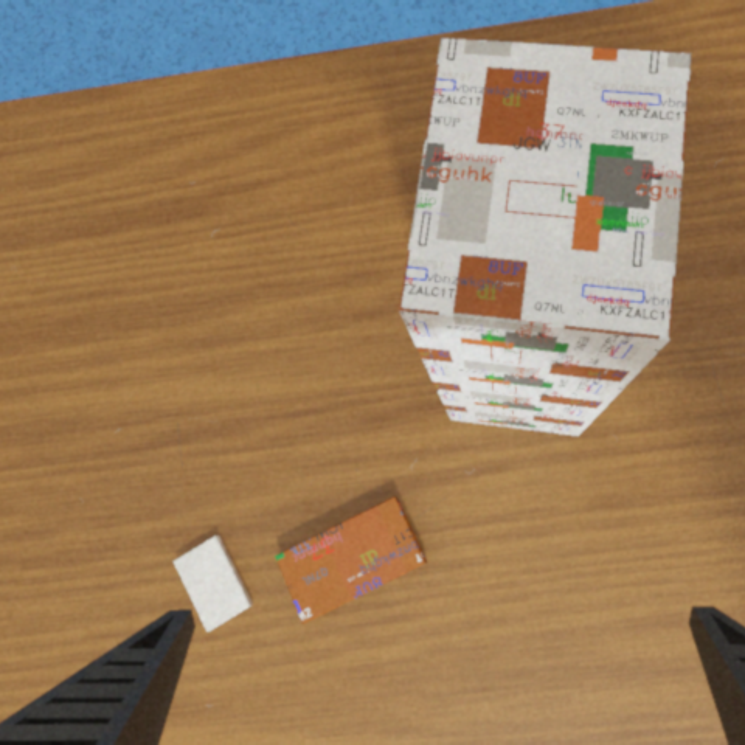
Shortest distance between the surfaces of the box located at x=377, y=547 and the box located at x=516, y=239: 2.4 inches
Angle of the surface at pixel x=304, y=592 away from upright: 90 degrees
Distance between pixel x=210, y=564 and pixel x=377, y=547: 4.4 inches
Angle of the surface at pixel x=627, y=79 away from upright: 90 degrees
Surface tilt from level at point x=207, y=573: 0 degrees
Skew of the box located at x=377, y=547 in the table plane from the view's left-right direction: 25 degrees
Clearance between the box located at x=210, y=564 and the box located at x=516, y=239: 6.7 inches
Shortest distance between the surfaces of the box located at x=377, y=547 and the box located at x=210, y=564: 1.1 inches
